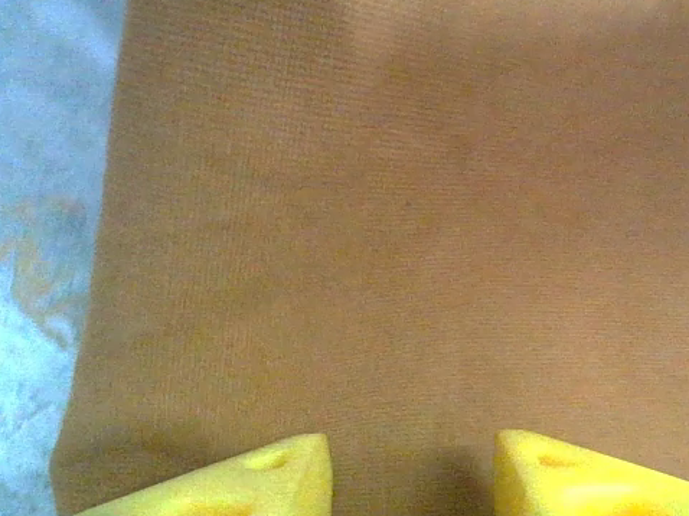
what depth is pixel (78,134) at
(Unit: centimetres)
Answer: The camera is 10.3 centimetres from pixel (78,134).
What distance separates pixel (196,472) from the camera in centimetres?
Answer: Pixel (196,472) sits about 7.9 centimetres away.
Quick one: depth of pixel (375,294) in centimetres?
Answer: It's roughly 10.9 centimetres from the lens.
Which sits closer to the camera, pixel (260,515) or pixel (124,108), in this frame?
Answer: Pixel (260,515), I think.
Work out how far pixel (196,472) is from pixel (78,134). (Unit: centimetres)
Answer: Looks like 6.2 centimetres.
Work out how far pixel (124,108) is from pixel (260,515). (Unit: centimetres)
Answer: About 7.1 centimetres, straight-line.
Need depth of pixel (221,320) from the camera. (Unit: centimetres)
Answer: It's 10.4 centimetres away.
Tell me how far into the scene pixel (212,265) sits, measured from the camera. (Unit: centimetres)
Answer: 10.2 centimetres, roughly.
